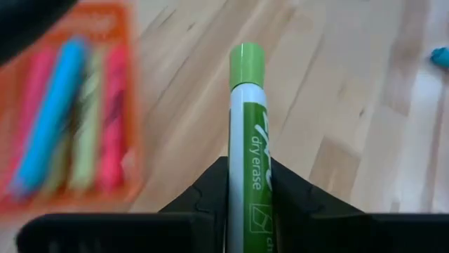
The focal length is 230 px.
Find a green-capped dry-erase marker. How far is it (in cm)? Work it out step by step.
Pixel: (246, 126)
Edge pixels: (228, 147), (268, 147)
Span in the image = 268 - 228 = 40 px
Real span ≈ 1.5 cm
Depth = focal length · real span / span in the image = 230 · 1.5 / 40 = 8.6 cm
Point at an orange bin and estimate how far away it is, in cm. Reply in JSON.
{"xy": [70, 112], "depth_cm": 17.6}
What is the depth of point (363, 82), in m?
0.270
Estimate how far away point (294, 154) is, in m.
0.226
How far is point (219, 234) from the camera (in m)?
0.066
